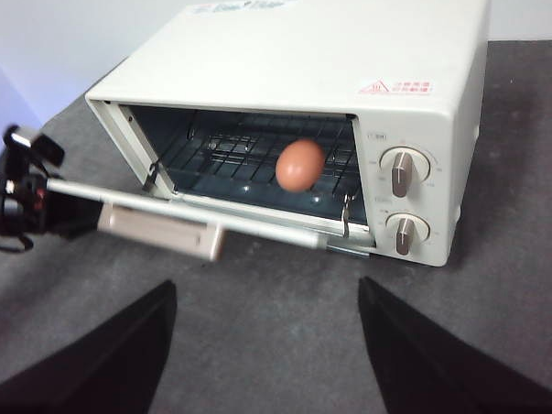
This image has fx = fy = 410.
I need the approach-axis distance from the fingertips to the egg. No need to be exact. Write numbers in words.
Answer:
Twenty-seven centimetres.
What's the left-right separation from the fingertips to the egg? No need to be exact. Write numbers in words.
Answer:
Three centimetres right.
